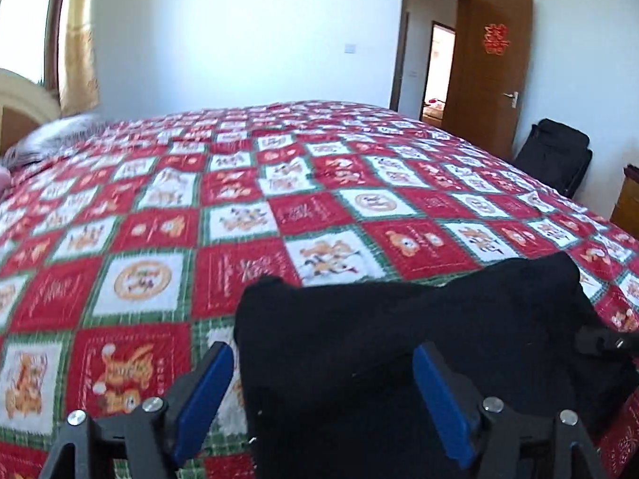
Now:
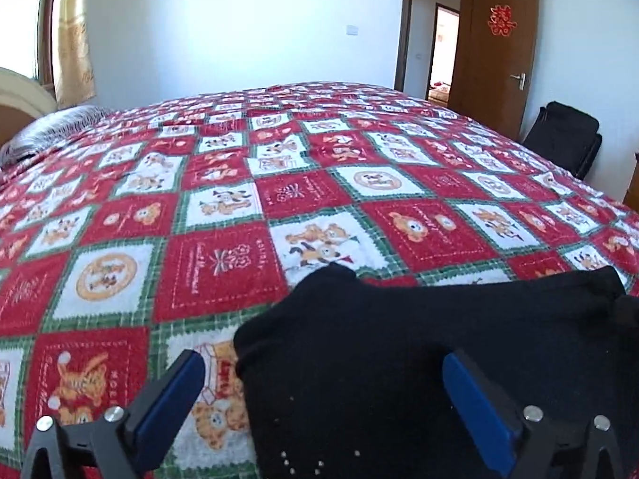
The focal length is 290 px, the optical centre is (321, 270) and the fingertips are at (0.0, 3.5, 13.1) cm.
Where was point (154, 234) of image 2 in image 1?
[183, 245]
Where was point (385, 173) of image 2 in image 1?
[382, 196]
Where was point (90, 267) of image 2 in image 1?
[126, 271]
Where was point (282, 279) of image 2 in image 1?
[300, 285]
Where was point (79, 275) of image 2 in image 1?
[116, 278]
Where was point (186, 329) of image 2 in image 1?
[223, 324]
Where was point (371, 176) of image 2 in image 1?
[370, 199]
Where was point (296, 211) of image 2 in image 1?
[307, 229]
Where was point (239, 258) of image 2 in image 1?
[263, 268]
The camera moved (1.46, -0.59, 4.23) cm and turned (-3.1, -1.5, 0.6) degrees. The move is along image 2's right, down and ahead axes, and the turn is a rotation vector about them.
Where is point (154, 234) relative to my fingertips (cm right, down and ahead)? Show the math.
In image 1: (183, 245)
Lens distortion: too large to triangulate
Depth by eye ≈ 21.4 cm
Right of the camera ≈ -14.1 cm
Down from the camera ≈ -3.0 cm
Offset = (right, down, depth) − fingertips = (-14.1, -3.0, 21.4) − (0.0, 3.5, 13.1) = (-14.1, -6.5, 8.3) cm
Between the fingers? no
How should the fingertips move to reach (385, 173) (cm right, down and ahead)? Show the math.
In image 1: (382, 196)
Lens distortion: small
With the camera's turn undone = (382, 196) rotated by (3.1, 1.5, -0.6) degrees = (390, 178)
Shift in x = 390 − 385 = 5 px, too small to triangulate
Depth by eye ≈ 31.9 cm
Right of the camera ≈ 7.5 cm
Down from the camera ≈ -11.2 cm
Offset = (right, down, depth) − fingertips = (7.5, -11.2, 31.9) − (0.0, 3.5, 13.1) = (7.5, -14.7, 18.8) cm
Between the fingers? no
